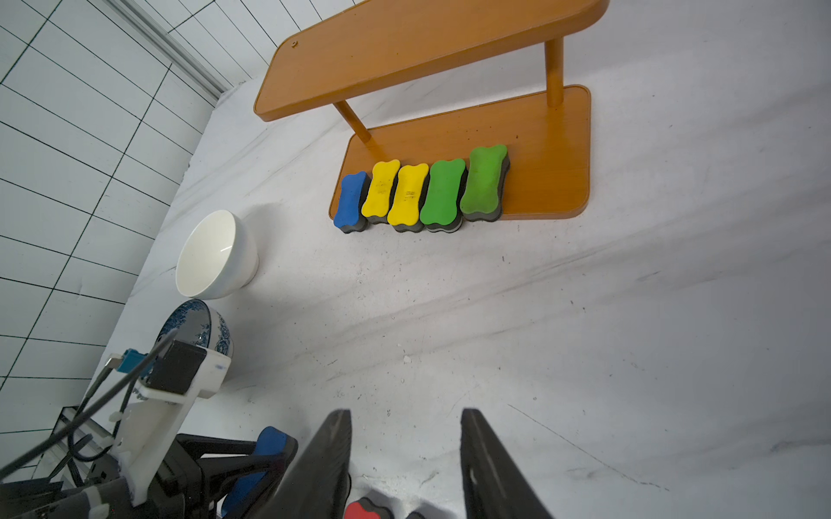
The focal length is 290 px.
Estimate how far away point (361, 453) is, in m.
0.270
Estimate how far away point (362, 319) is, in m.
0.320
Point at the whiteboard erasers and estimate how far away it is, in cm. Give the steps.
Location: (442, 194)
Edges: (439, 230), (447, 161)
Apparent size = √((447 − 439)² + (230 − 161)²) = 69 px
Actual size ≈ 7.3 cm
Distance from the camera = focal length × actual size ÷ apparent size = 290 × 7.3 ÷ 69 = 30.7 cm
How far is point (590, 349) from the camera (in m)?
0.222
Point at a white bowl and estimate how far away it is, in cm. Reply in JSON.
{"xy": [212, 257], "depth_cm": 43.1}
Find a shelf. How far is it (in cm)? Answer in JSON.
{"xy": [549, 148], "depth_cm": 28.4}
